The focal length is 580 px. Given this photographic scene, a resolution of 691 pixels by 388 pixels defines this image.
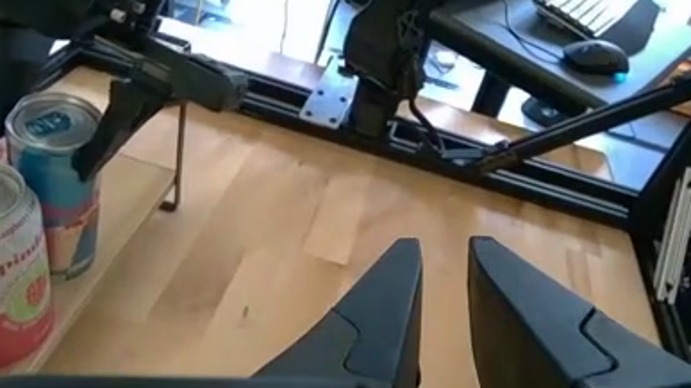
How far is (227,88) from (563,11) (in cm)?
83.2

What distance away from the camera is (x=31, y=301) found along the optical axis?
0.355 meters

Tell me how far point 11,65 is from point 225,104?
0.127 m

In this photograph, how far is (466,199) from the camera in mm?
678

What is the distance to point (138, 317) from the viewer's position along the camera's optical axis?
1.550 feet

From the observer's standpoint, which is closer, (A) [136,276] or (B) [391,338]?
(B) [391,338]

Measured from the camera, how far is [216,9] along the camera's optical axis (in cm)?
270.2

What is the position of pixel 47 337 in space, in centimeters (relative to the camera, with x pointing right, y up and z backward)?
(-19.2, -9.2, -39.2)

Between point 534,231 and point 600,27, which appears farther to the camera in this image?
point 600,27

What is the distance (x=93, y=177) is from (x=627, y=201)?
0.614 meters

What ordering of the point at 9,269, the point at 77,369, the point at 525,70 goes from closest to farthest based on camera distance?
the point at 9,269 < the point at 77,369 < the point at 525,70

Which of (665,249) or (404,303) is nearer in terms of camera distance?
(404,303)

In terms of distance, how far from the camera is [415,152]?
27.35 inches

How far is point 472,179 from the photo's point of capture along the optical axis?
697 mm

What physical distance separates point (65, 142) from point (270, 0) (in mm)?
2721

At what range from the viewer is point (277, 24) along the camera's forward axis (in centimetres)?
272.5

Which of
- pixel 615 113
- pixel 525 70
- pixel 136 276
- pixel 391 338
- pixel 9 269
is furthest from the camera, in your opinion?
pixel 525 70

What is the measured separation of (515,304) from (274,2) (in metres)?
2.995

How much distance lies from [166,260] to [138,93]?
0.744ft

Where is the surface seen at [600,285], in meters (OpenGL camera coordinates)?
(0.278, -0.099, -0.614)

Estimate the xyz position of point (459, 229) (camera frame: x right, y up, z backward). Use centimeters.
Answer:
(12.7, -3.9, -63.3)

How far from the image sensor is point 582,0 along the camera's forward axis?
1035 mm

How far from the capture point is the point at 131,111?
1.100ft
